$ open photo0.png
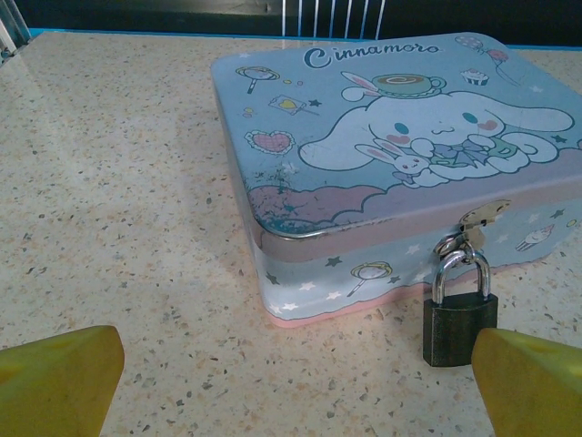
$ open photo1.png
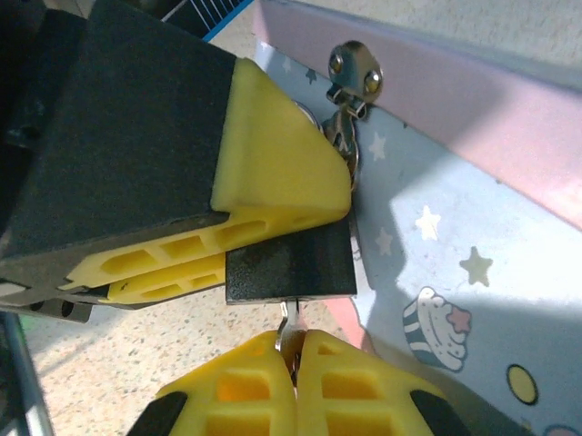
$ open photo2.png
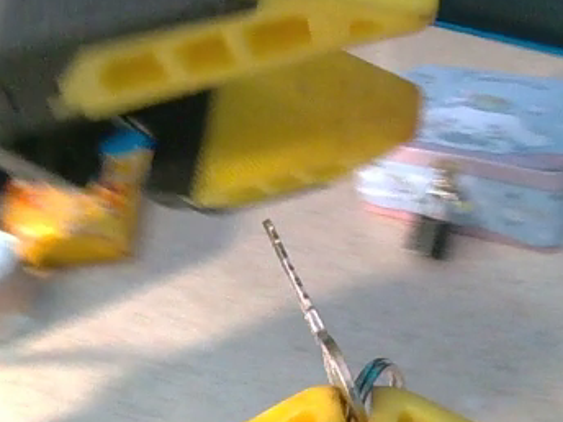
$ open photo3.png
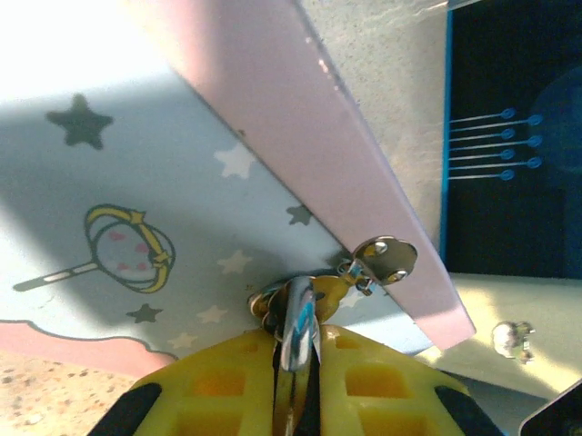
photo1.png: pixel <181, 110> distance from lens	0.065 metres
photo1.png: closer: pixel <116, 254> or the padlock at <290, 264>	pixel <116, 254>
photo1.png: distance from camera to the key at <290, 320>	0.088 metres
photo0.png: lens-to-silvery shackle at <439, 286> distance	0.149 metres
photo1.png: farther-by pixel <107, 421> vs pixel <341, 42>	0.133 metres
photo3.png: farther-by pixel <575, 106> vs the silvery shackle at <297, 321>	0.488 metres
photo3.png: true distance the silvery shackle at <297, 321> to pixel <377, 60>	0.388 metres
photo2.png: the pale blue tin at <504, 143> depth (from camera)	0.444 metres
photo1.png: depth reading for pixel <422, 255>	0.076 metres
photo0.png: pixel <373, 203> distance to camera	0.122 metres
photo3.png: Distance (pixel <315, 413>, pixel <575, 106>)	0.699 metres
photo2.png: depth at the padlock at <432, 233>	0.467 metres
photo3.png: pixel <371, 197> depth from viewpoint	0.062 metres
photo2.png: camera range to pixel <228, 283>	0.503 metres
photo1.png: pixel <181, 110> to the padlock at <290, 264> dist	0.042 metres
